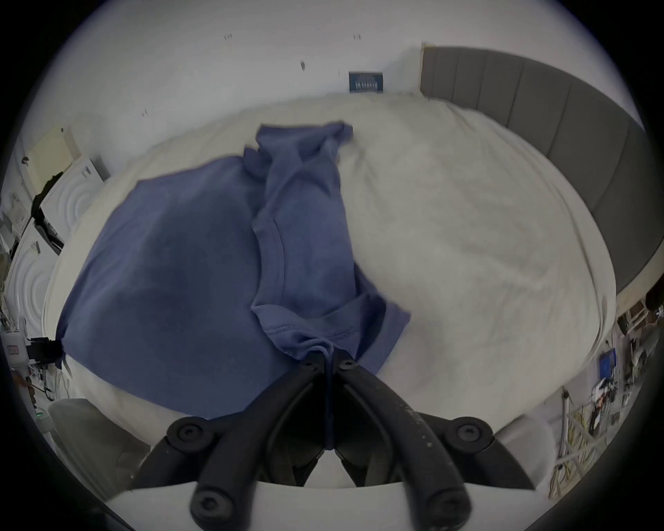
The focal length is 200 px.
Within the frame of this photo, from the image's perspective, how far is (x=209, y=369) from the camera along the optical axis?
0.403 ft

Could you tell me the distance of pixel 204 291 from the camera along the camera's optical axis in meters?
0.158

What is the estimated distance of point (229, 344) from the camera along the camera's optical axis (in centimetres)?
13.2

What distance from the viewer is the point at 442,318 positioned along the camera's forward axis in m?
0.130

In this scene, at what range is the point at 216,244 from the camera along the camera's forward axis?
0.183 meters

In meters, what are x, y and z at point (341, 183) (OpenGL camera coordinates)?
(0.011, 0.098, -0.219)

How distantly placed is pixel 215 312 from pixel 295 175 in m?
0.161

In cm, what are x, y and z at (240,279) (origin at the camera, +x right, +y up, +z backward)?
(-8.2, -1.2, -16.2)

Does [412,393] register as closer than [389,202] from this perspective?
Yes

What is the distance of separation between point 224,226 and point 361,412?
21.0 centimetres

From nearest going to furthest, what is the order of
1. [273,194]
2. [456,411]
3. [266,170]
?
[456,411] → [273,194] → [266,170]

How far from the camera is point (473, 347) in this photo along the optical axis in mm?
114

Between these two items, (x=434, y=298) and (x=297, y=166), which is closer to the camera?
(x=434, y=298)

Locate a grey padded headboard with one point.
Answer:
(561, 118)

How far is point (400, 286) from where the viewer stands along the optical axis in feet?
0.480

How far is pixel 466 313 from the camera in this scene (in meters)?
0.129

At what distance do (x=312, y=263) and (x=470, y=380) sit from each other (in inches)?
5.97

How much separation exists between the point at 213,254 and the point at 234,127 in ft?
1.683
